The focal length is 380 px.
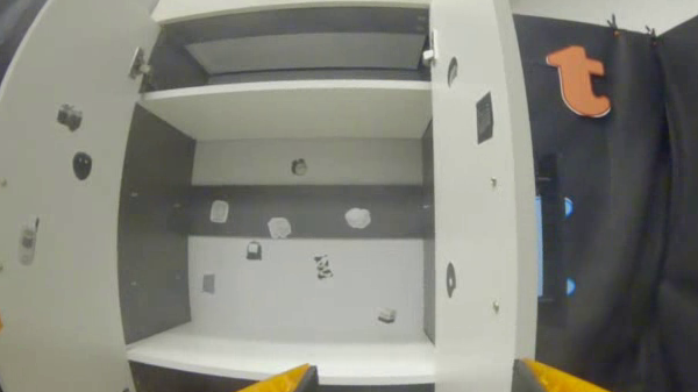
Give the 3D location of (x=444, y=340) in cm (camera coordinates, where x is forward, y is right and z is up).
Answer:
(36.0, 9.8, -17.5)

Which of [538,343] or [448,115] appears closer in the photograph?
[448,115]

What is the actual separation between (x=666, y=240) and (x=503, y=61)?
1.060 meters

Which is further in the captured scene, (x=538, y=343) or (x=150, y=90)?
(x=538, y=343)

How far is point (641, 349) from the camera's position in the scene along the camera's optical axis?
793 millimetres

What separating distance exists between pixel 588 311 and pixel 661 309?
10.85 inches

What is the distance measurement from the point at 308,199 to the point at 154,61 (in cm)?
43.1

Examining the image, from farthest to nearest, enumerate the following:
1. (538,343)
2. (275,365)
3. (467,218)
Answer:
(538,343)
(275,365)
(467,218)

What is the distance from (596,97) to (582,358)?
892 mm

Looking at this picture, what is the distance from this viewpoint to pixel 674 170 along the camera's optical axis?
0.807 meters

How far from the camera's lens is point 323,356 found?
527 mm

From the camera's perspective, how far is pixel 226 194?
762 mm

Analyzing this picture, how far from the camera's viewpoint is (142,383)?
1.492 feet

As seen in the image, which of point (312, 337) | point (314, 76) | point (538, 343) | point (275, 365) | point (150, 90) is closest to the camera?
point (275, 365)

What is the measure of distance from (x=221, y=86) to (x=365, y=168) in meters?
0.352

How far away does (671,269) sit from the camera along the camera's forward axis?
2.528 ft

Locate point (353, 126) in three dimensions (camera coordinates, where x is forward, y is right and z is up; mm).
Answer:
(690, 5, 149)

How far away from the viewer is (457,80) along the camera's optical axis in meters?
0.336

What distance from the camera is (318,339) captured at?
2.150 ft

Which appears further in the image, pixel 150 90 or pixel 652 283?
pixel 652 283

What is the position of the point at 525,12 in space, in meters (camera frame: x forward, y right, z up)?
(1.948, 1.079, 1.384)

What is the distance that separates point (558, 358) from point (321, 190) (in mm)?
835

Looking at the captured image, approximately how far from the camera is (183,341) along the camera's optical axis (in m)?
0.560
